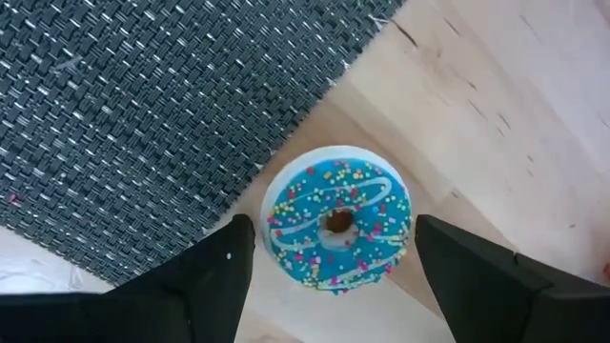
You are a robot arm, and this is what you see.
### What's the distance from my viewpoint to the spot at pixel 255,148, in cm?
9.6 centimetres

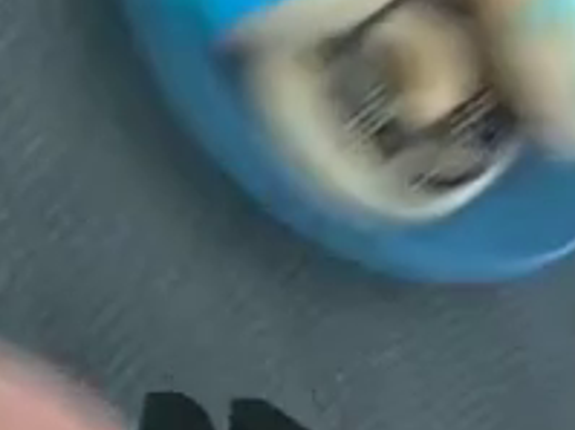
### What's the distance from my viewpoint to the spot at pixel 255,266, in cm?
26.2 centimetres

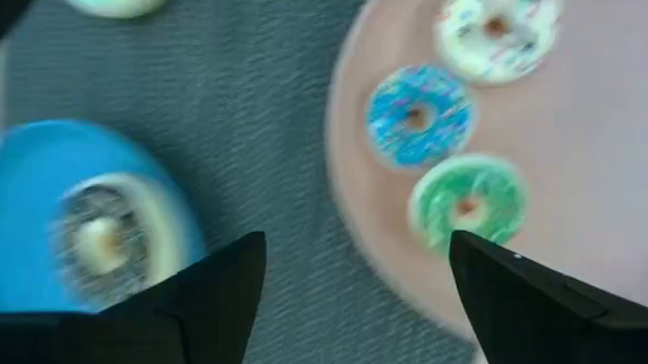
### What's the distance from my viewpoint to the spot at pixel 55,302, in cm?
21.6 centimetres

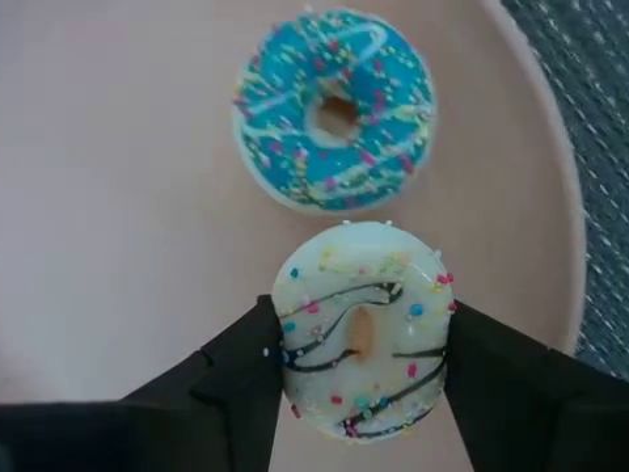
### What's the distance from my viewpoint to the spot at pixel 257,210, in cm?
12.0 centimetres

